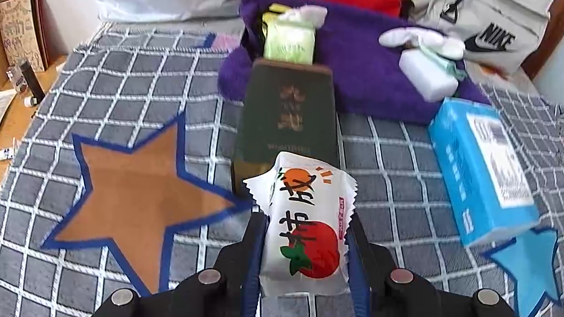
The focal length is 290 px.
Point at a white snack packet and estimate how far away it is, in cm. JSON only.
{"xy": [304, 226], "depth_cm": 10.6}
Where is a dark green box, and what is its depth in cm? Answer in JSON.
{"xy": [290, 121], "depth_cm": 22.6}
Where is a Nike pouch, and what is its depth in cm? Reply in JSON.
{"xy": [485, 26], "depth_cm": 42.6}
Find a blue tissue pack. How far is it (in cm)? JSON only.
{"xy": [480, 169], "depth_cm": 24.7}
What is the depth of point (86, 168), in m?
0.22
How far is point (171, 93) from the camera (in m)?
0.30
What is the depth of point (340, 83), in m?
0.30
